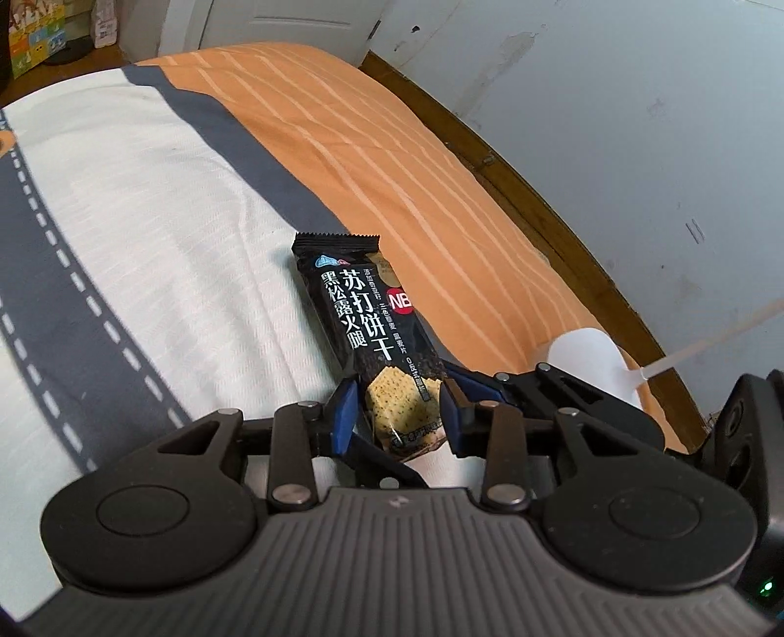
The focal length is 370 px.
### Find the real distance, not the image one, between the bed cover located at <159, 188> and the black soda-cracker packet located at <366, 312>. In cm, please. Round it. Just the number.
15

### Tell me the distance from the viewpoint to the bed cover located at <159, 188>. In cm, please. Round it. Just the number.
18

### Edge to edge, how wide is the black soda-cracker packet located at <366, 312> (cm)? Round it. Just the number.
4

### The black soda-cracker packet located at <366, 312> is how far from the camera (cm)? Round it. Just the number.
17

